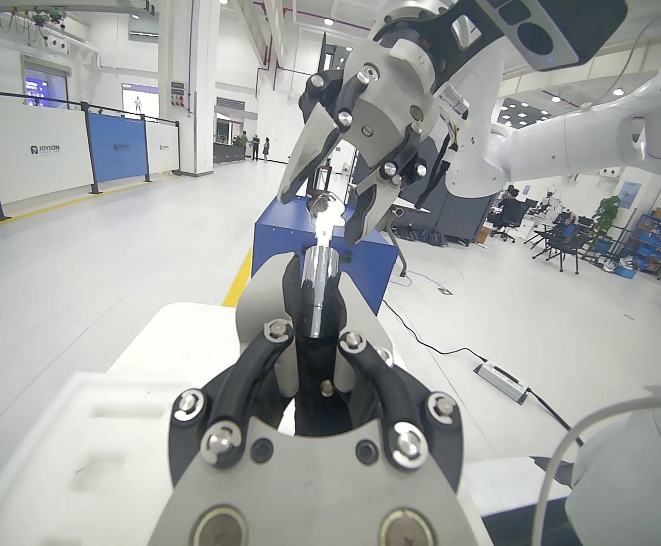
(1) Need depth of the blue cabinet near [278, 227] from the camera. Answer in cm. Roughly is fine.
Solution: 66 cm
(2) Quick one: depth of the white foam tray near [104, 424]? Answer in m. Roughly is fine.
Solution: 0.31 m
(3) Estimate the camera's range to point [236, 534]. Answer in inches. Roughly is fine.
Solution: 2 in
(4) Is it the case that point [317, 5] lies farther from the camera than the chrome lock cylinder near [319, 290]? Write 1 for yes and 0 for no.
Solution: 1
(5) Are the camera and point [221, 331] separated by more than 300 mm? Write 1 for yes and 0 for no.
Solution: 1
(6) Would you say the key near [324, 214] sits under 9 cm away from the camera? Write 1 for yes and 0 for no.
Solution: 0
